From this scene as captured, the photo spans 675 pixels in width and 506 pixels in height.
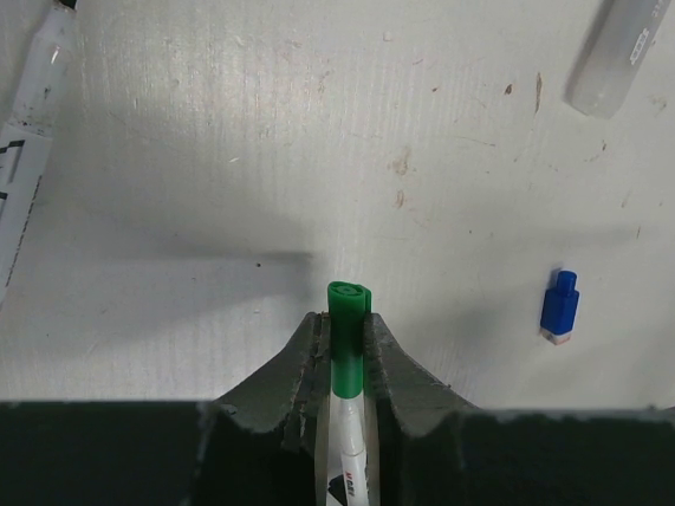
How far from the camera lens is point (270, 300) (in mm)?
164

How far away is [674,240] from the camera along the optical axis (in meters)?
0.280

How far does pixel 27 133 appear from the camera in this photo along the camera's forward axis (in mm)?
109

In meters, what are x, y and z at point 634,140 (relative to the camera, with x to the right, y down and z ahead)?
(0.146, -0.056, 0.224)

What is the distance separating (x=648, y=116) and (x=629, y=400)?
0.224m

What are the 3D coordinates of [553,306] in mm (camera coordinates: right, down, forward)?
(112, 28, 236)

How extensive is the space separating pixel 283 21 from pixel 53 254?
0.296ft

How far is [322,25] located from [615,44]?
122 millimetres

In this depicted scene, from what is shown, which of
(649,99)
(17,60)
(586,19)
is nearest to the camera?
(17,60)

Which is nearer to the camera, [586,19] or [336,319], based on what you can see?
[336,319]

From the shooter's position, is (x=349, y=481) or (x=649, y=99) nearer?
(x=349, y=481)

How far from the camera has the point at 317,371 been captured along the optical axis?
0.096 meters

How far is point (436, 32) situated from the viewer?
15.5 cm

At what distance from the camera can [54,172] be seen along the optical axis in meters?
0.120

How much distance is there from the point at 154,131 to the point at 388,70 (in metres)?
0.075

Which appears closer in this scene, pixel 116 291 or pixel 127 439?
pixel 127 439

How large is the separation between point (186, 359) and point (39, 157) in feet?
0.252

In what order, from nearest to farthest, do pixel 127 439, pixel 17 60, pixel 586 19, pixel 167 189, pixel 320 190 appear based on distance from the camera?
pixel 127 439 < pixel 17 60 < pixel 167 189 < pixel 320 190 < pixel 586 19

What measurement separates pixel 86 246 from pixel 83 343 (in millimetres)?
31

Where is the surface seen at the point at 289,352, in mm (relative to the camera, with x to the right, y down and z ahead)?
(-11, 23, 106)

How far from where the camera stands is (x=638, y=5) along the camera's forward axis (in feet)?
0.579

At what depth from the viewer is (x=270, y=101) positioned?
13.8 centimetres

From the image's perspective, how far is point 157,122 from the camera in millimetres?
127
